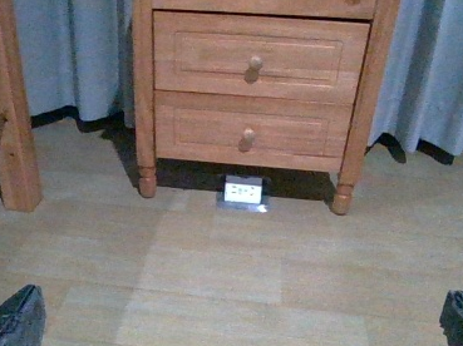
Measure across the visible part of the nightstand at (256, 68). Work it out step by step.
Real size ≈ 43.3 cm
Opposite edges: (134, 58), (380, 80)
Size in pixels = sqrt((380 - 134)^2 + (80 - 58)^2) = 247 px
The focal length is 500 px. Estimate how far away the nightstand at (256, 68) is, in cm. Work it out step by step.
Depth = focal length * real size / size in pixels = 500 * 43.3 / 247 = 87.7 cm
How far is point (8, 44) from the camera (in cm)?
85.1
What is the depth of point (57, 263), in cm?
92.2
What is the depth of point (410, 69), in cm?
115.3
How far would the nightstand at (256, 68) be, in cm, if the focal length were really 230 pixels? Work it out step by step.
Depth = focal length * real size / size in pixels = 230 * 43.3 / 247 = 40.3 cm
